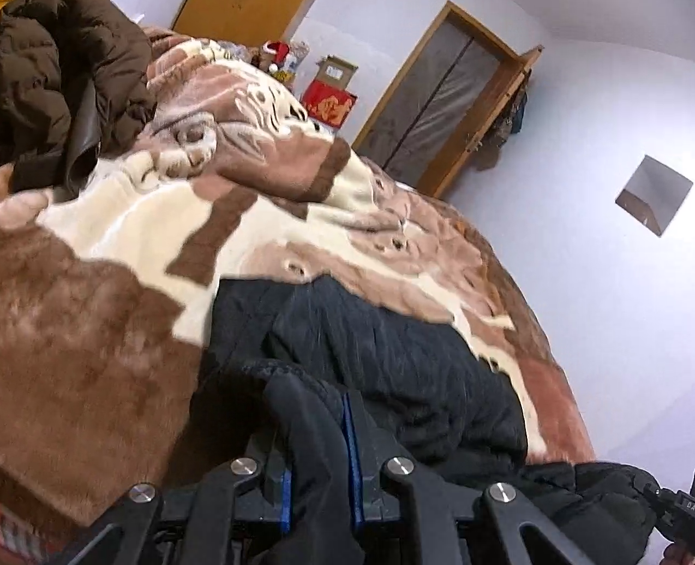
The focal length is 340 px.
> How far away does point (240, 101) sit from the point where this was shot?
around 673 millimeters
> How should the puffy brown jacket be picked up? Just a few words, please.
Grip a thick fold, lift gently
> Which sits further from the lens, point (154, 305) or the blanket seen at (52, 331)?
point (154, 305)
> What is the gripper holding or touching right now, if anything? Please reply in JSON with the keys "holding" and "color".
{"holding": "fabric item, possibly a garment", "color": "black"}
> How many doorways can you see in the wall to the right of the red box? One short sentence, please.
There is one doorway.
